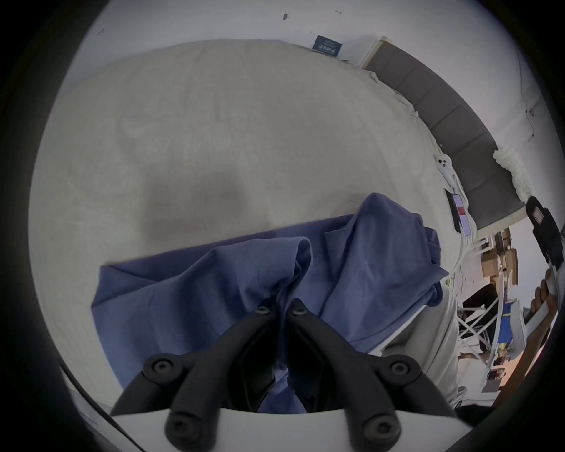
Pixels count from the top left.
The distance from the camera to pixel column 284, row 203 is 18.3 cm.
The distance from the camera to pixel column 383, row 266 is 18.0 cm.
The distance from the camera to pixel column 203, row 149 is 17.4 cm.
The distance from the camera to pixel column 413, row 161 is 33.9 cm.
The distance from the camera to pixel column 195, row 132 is 17.8 cm.
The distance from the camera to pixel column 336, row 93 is 32.6 cm.
